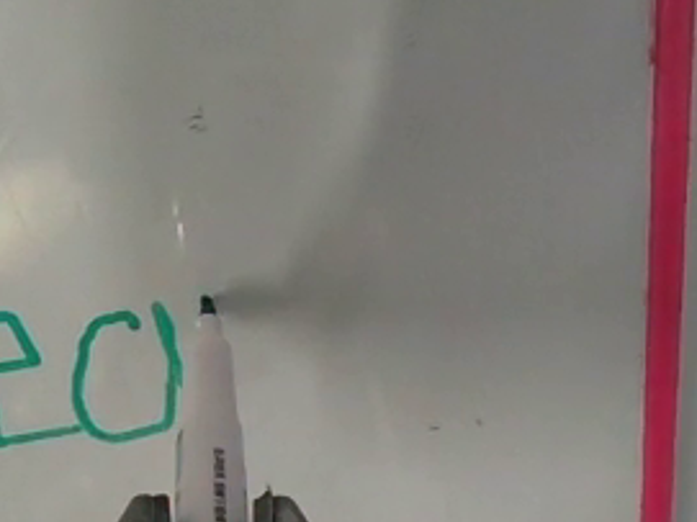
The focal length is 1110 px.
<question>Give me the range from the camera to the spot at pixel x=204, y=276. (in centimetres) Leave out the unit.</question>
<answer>19.2</answer>
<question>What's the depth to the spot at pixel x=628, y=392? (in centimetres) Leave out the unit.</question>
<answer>22.0</answer>
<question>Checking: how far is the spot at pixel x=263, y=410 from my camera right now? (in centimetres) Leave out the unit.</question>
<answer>20.7</answer>
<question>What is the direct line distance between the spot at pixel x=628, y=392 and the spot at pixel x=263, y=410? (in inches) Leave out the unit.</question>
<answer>2.8</answer>
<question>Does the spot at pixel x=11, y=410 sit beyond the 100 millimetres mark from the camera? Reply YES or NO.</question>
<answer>YES.</answer>
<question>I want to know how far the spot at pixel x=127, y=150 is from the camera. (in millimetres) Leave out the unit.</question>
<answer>180</answer>
